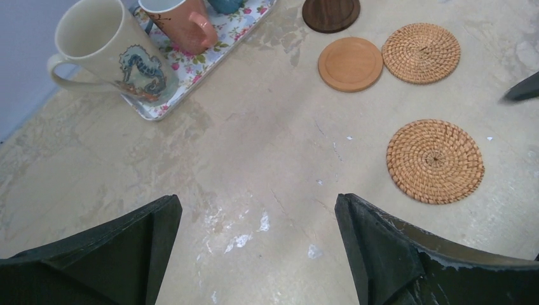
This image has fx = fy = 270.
(1) In image coordinates, must the smooth tan coaster at (351, 61) move up or down to reach the dark brown coaster at (330, 15)?
Solution: up
(2) Going by the image alone, is the cream seahorse cup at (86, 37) on the right or the left of the woven coaster at (435, 160)?
Solution: left
(3) Imagine sliding the cream seahorse cup at (86, 37) to where the tray at (234, 25) is: how far left/right, up/down and forward/back does it go, by the camera's axes?
Solution: right 16.9 centimetres, up 7.1 centimetres, forward 11.8 centimetres
(4) Going by the photo, to move the dark brown coaster at (330, 15) to where the tray at (234, 25) is, would you go right or left?
Solution: left
(5) Which way, left or right, should the cream seahorse cup be dragged across the image to reach the smooth tan coaster at (351, 61)?
Solution: right
(6) Estimate the width of the woven coaster at (435, 160): is it below 20 centimetres?
Solution: yes
(7) Fingers open to 4 centimetres. Is the smooth tan coaster at (351, 61) too wide for them?
Solution: yes
